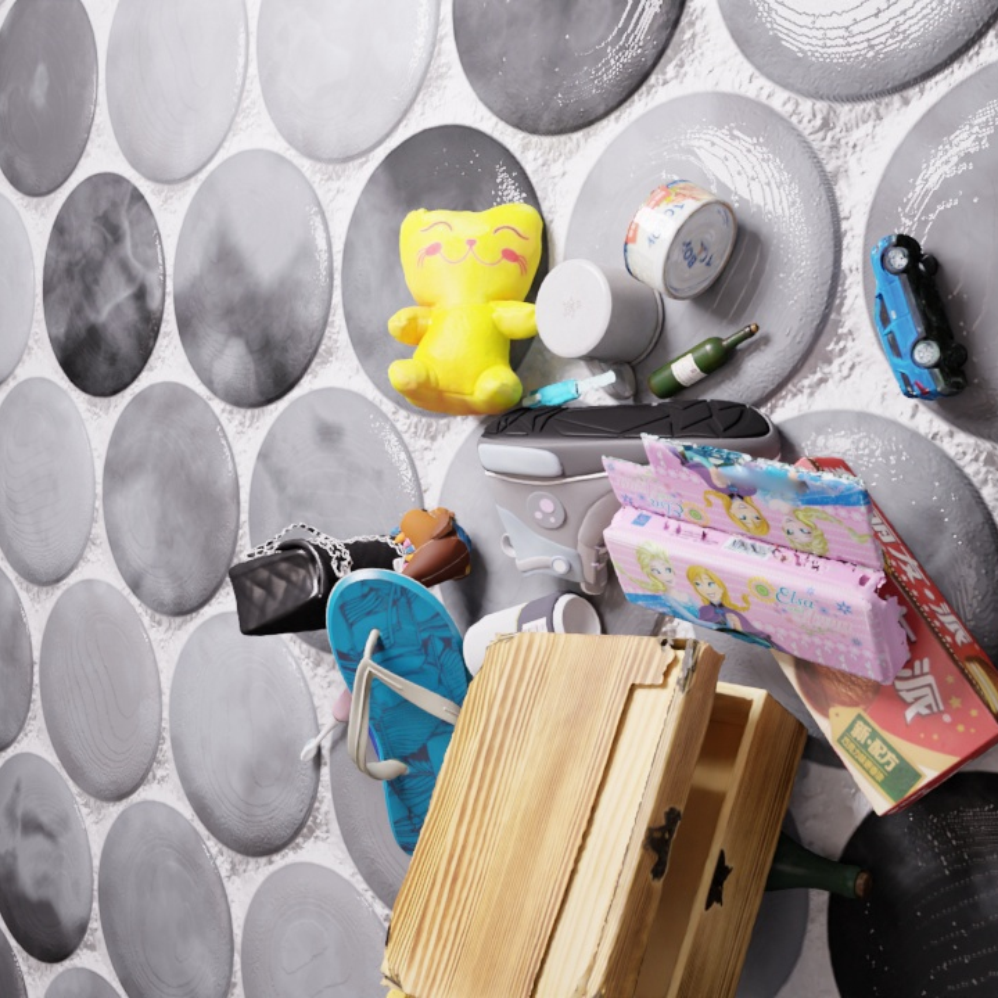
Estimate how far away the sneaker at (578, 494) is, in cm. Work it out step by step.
Opposite edges: (478, 460), (781, 445)
True span across the line of sight ≈ 24.5 cm
Span in the image = √((781 - 478)² + (460 - 445)²) = 303 px
Focal length ≈ 1270 px
Distance = focal length × true span / span in the image = 1270 × 24.5 / 303 = 102.7 cm
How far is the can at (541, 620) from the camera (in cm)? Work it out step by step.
Opposite edges: (462, 651), (596, 609)
True span across the line of sight ≈ 12.1 cm
Span in the image = √((596 - 462)² + (651 - 609)²) = 140 px
Distance = focal length × true span / span in the image = 1270 × 12.1 / 140 = 109.8 cm
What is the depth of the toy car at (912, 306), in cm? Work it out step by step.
Opposite edges: (886, 235), (939, 398)
True span across the line of sight ≈ 11.8 cm
Span in the image = √((939 - 886)² + (398 - 235)²) = 171 px
Distance = focal length × true span / span in the image = 1270 × 11.8 / 171 = 87.6 cm
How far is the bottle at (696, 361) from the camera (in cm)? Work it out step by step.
Opposite edges: (650, 392), (759, 325)
True span across the line of sight ≈ 10.1 cm
Span in the image = √((759 - 650)² + (392 - 325)²) = 128 px
Distance = focal length × true span / span in the image = 1270 × 10.1 / 128 = 100.2 cm
